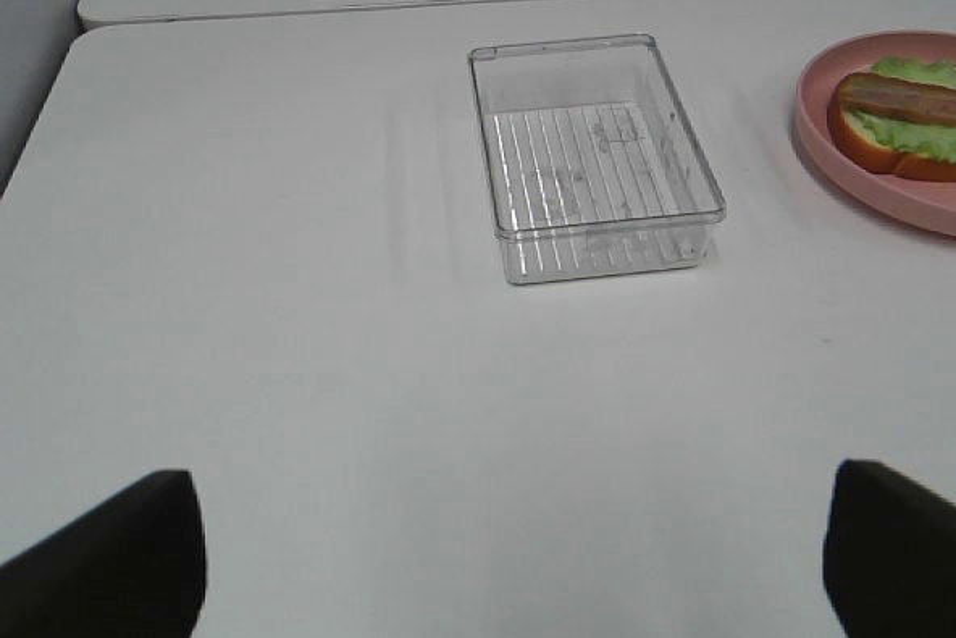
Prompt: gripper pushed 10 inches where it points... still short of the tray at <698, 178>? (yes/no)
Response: Yes

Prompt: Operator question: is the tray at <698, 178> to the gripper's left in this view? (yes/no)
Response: No

